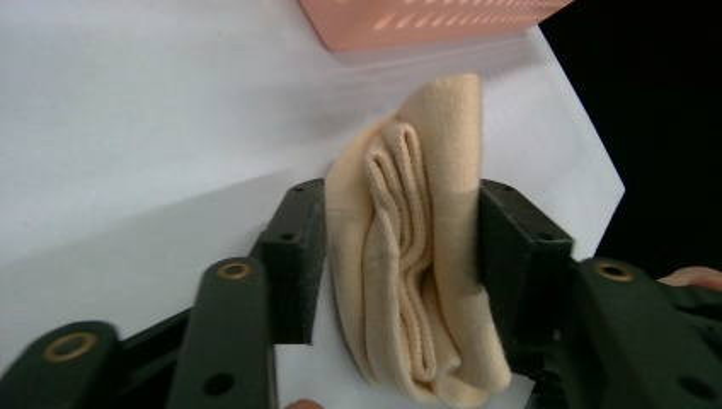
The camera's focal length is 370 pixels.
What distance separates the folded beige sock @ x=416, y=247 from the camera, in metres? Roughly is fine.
0.09 metres

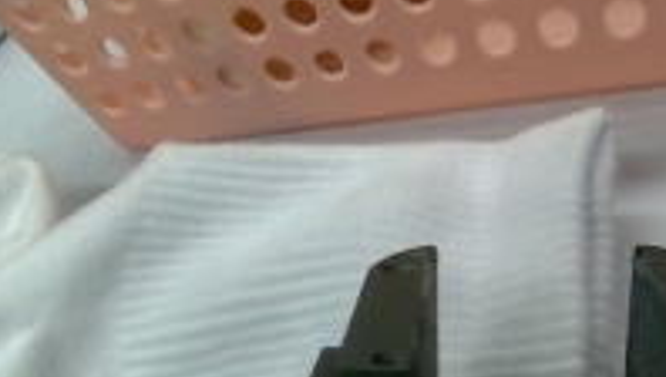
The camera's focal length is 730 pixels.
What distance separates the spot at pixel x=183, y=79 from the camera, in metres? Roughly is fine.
0.22 metres

